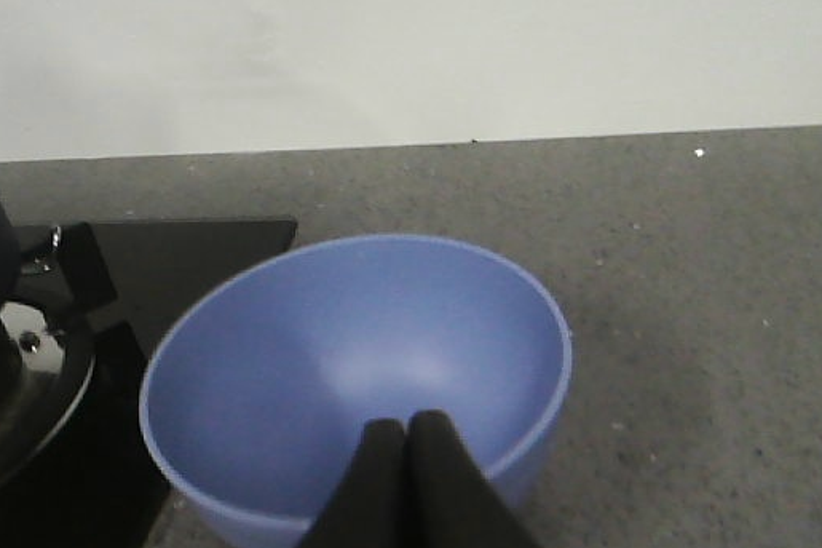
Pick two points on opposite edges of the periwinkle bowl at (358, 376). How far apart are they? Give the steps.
Real size ≈ 14.2 cm
Opposite edges: (146, 440), (571, 337)
Size in pixels = √((571 - 146)² + (440 - 337)²) = 437 px
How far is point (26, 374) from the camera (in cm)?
37.5
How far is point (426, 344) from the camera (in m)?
0.341
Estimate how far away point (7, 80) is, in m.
0.565
